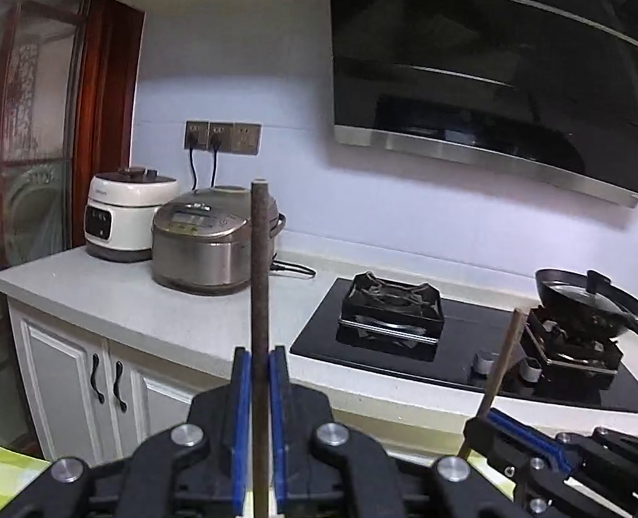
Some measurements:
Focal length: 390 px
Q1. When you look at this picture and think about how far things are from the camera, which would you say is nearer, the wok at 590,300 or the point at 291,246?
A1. the wok at 590,300

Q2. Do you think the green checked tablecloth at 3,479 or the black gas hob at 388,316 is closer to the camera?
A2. the green checked tablecloth

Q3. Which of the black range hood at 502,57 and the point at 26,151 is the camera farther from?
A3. the point at 26,151

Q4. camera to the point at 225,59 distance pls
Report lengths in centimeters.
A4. about 108.1 centimeters

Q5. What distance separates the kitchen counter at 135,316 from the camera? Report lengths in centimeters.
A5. about 68.9 centimeters

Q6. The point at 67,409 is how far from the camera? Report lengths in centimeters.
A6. about 79.5 centimeters

